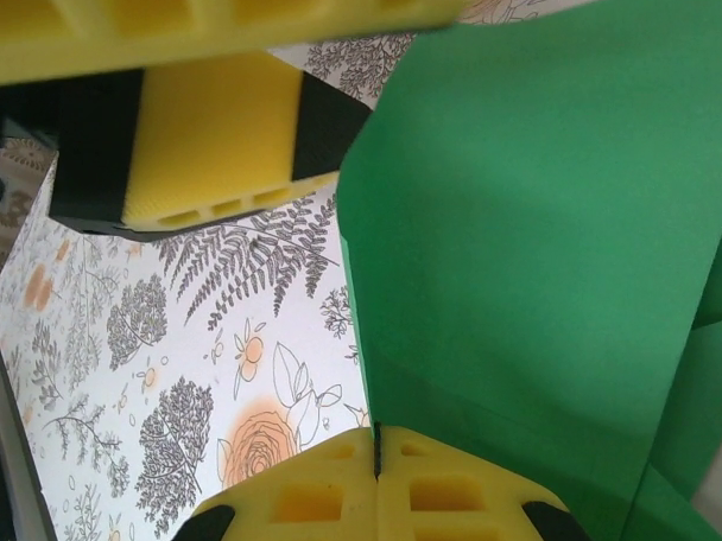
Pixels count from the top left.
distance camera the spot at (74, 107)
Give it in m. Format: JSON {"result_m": 0.105}
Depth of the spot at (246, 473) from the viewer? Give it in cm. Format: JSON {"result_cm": 16.6}
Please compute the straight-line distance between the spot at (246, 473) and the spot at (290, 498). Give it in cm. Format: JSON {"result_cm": 10.8}
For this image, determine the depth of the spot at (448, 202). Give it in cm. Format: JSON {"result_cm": 12.5}
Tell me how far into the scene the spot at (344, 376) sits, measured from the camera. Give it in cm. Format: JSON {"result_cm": 15.1}
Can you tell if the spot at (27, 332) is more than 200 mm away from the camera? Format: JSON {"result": true}
